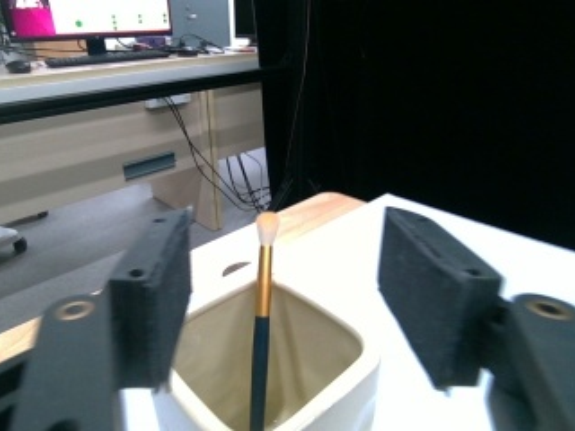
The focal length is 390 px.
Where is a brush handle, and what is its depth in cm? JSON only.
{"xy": [261, 351], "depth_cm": 18.7}
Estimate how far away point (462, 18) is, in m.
0.913
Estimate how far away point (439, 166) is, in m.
1.068
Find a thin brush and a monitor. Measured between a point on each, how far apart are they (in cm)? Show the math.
Thin brush: pixel (268, 219), depth ≈ 19.9 cm
Monitor: pixel (40, 20), depth ≈ 137.1 cm
Gap across the image ≈ 101.7 cm
Depth gap = 137.1 − 19.9 = 117.2 cm
Total distance = √(gap across the image² + depth gap²) = √(101.7² + 117.2²) = 155.2 cm
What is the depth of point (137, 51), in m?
1.591
